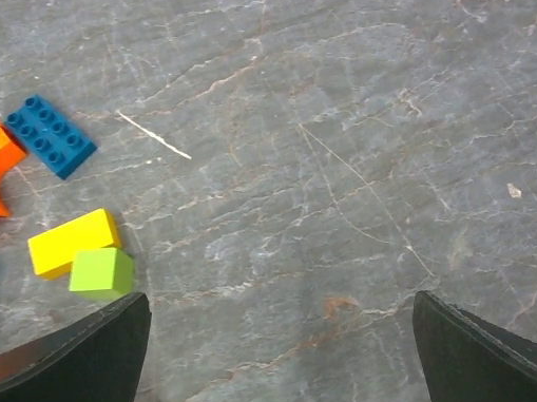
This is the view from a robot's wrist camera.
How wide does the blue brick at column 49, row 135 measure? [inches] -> 1.2
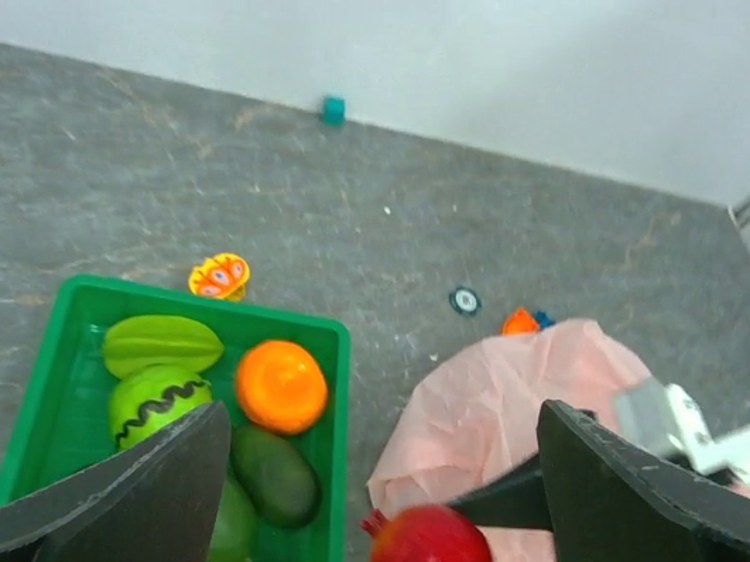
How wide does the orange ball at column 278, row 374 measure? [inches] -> 3.0
